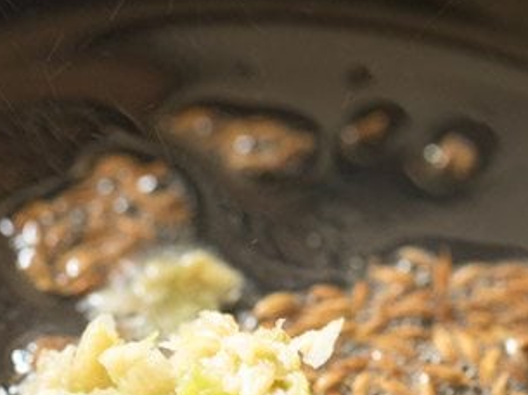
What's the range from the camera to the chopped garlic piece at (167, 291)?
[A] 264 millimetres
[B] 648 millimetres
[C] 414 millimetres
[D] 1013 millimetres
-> A
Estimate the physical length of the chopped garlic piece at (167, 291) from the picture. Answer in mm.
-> 19 millimetres
